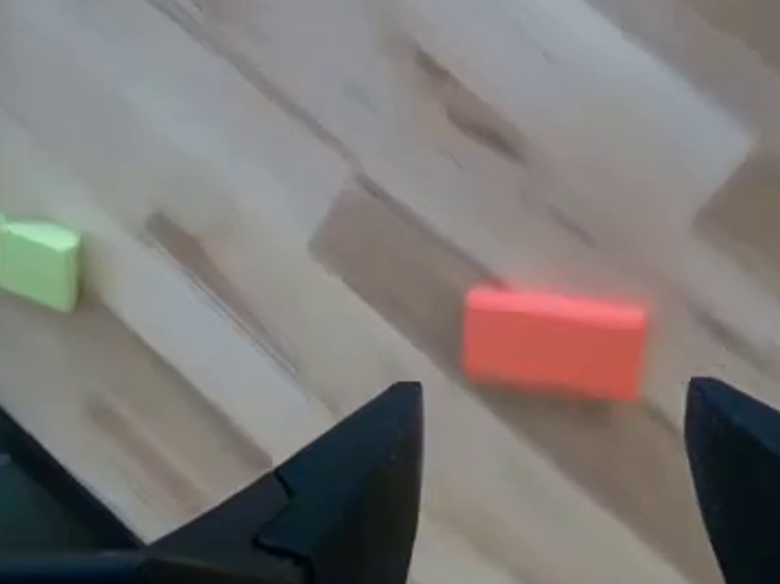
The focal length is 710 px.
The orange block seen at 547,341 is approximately 3.2cm in width.
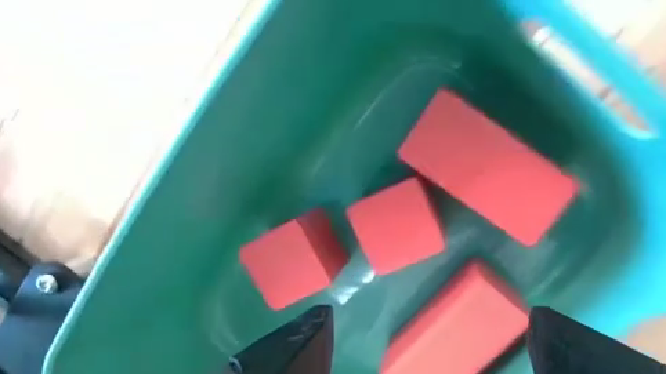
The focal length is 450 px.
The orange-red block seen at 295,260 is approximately 3.9cm in width.
